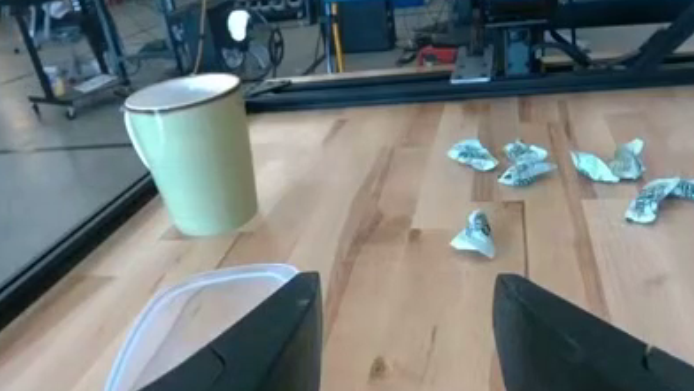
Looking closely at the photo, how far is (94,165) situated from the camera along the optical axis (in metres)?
2.54

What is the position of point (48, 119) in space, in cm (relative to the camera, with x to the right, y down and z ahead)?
(-164.5, -42.0, 318.4)

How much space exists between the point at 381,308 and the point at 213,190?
15.3 centimetres

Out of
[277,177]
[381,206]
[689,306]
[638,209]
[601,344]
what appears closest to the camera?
[601,344]

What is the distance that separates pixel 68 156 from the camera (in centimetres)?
270.5

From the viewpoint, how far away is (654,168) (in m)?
0.36

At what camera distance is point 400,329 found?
286mm

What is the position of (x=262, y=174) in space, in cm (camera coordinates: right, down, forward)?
(-6.6, -1.7, 45.4)

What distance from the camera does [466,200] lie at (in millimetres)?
371

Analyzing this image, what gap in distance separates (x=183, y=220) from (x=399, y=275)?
163 mm

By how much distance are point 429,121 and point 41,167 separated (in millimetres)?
2617

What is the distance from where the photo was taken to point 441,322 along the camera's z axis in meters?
0.28

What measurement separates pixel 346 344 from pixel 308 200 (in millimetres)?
144

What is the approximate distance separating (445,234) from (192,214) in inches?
6.73

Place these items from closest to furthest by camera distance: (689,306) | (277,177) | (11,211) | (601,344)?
(601,344), (689,306), (277,177), (11,211)

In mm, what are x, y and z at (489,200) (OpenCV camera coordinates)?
(92, 3, 367)

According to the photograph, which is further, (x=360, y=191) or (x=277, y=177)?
(x=277, y=177)

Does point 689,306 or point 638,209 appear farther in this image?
point 638,209

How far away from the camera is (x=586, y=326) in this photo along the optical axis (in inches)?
3.18

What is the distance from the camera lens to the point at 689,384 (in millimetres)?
64

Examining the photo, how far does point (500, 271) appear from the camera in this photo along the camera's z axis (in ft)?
1.01

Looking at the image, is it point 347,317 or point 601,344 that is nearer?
point 601,344

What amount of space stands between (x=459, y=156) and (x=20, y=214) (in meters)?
2.29
